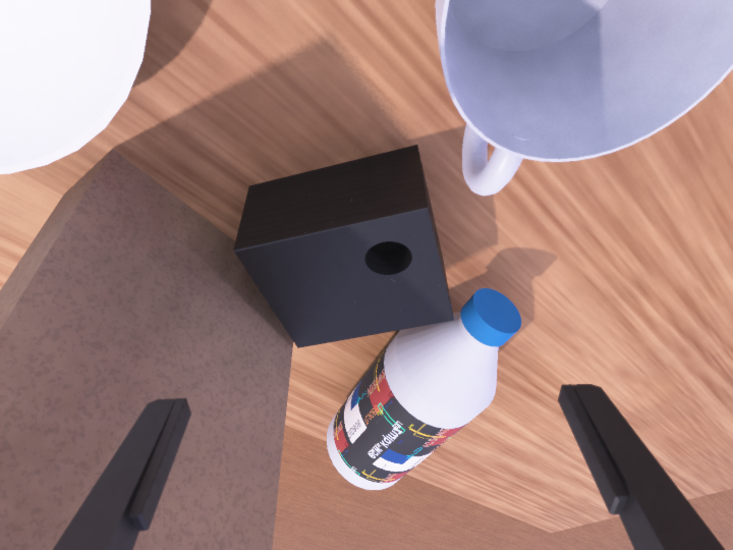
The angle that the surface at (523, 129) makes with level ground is 86 degrees.
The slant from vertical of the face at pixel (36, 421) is 0 degrees.
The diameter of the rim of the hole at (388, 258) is 2.1 centimetres.
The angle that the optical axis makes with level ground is 43 degrees.
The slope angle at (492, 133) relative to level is 87 degrees.
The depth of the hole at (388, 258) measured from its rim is 1.7 centimetres.
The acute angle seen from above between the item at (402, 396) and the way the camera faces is 24 degrees.
